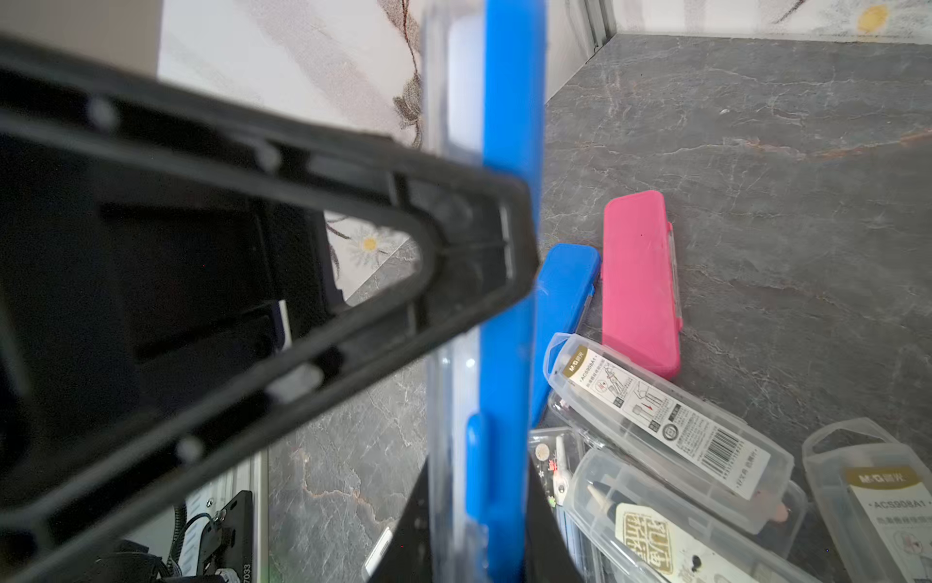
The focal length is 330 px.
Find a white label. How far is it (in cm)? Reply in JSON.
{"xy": [733, 460], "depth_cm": 16.2}
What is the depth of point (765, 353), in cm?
21.0
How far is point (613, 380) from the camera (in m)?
0.207
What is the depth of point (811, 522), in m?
0.167
